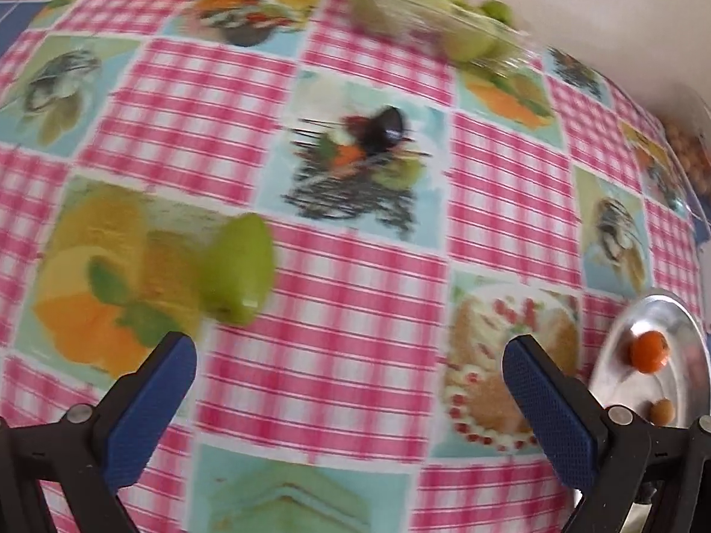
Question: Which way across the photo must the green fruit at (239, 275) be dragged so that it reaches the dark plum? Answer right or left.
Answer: right

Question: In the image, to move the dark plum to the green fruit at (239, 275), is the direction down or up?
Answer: down

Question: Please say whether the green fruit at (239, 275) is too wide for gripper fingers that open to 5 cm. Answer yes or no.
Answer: no

